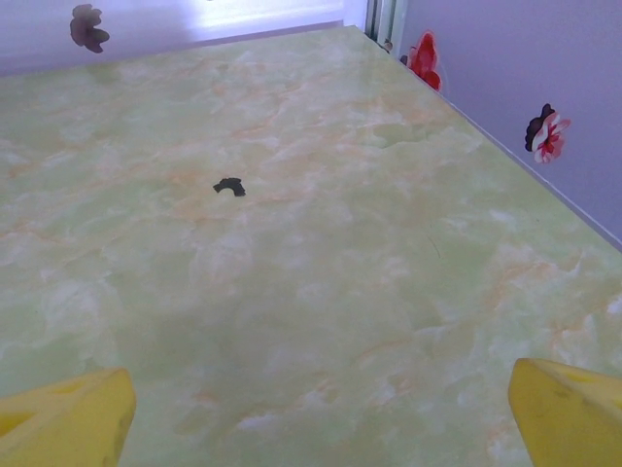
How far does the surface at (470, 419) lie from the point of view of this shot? 14.8 cm
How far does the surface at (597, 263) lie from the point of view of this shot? 20.0 cm
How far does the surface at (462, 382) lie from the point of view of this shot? 15.8 cm
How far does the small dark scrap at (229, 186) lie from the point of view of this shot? 24.0 cm
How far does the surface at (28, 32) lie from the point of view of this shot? 34.4 cm
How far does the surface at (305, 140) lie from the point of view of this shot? 27.3 cm
